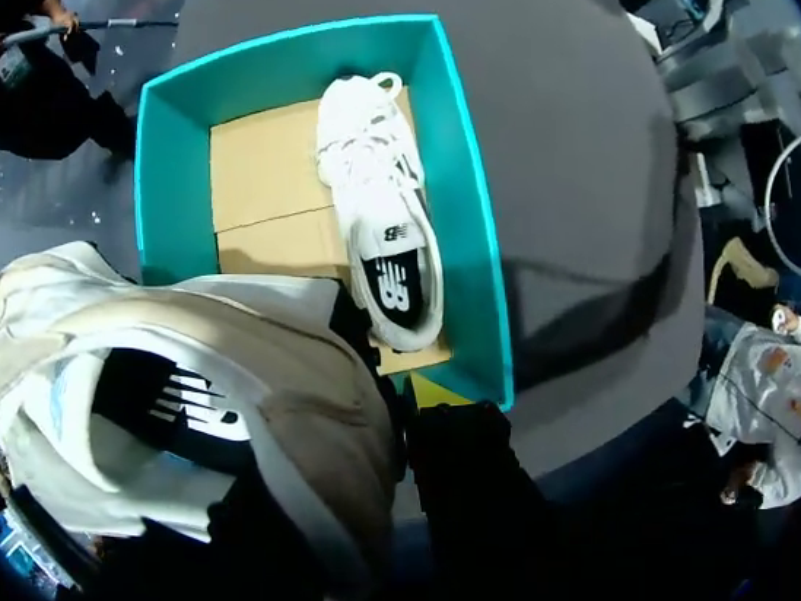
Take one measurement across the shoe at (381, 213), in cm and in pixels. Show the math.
True size ≈ 7.6 cm
Opposite edges: (339, 225), (424, 203)
Apparent size = √((424 - 339)² + (225 - 203)²) = 88 px
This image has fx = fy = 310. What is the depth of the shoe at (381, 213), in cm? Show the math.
Depth = focal length × true size / apparent size = 310 × 7.6 / 88 = 26.8 cm
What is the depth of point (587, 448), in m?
0.411
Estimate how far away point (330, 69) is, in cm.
28.5
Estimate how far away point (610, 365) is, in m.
0.404
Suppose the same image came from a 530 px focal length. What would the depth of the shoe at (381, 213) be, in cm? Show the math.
Depth = focal length × true size / apparent size = 530 × 7.6 / 88 = 45.8 cm
